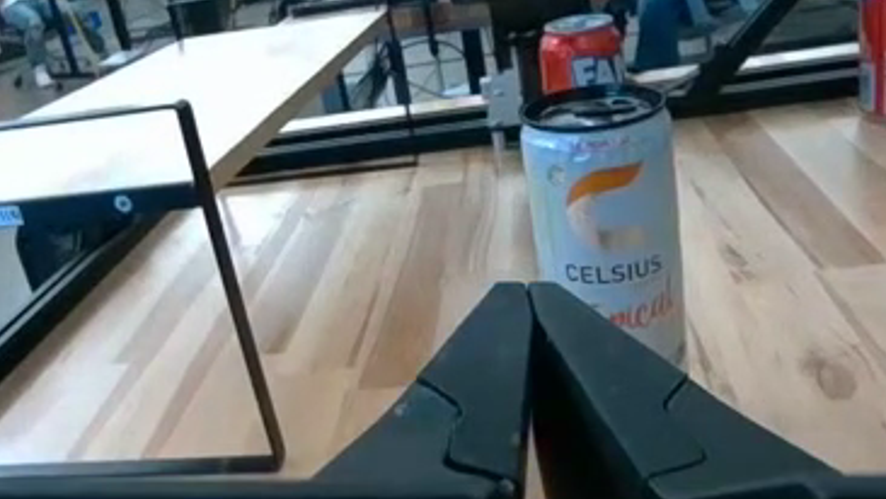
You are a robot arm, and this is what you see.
How far am I from the silver canned beverage at (596,127), measured at the fingertips? I need it in mm. -> Approximately 180 mm.
